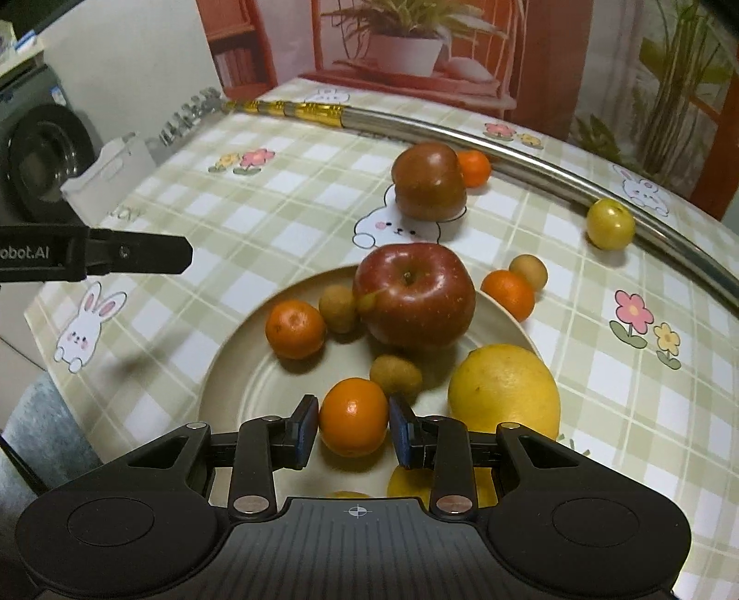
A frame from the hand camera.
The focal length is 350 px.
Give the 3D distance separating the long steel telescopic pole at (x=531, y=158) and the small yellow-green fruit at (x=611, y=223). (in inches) Approximately 4.2 inches.
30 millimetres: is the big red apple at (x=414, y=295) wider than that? Yes.
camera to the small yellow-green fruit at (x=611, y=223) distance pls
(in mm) Approximately 218 millimetres.
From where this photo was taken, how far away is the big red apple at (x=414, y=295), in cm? Approximately 16.7 centimetres.
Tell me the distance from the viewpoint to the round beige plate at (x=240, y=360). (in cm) Approximately 20.7 centimetres.
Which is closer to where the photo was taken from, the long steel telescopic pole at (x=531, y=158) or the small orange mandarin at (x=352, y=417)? The small orange mandarin.
